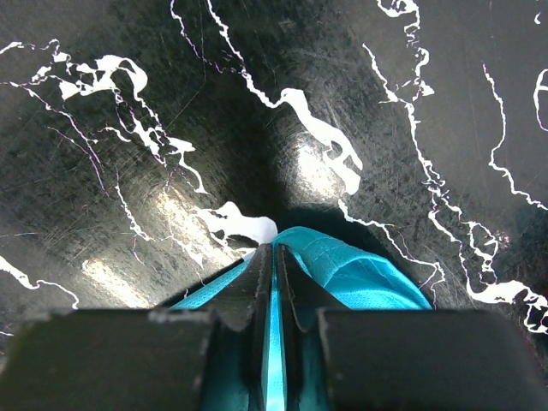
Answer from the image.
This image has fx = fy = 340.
The distance between the lens and the spot at pixel x=469, y=227 is 15.7 centimetres.
The spot at pixel x=332, y=267 is farther from the camera than the spot at pixel x=413, y=318 by 10.3 centimetres.
The estimated distance from the spot at pixel x=484, y=65 to the spot at pixel x=331, y=46 is 6.1 centimetres.
Looking through the camera, the spot at pixel x=255, y=189 is about 14.0 centimetres away.
